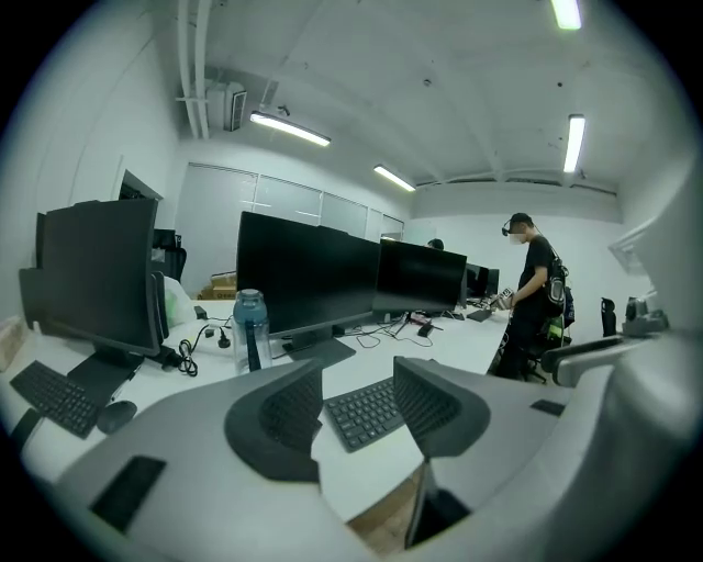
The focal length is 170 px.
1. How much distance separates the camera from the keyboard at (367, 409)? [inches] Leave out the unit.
12.4
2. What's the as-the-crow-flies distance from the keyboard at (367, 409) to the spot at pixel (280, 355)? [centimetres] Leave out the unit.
33.8
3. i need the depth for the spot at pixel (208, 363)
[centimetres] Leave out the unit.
36.4
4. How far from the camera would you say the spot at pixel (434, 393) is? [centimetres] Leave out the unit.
7.1
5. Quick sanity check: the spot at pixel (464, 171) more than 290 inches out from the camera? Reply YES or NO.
NO.
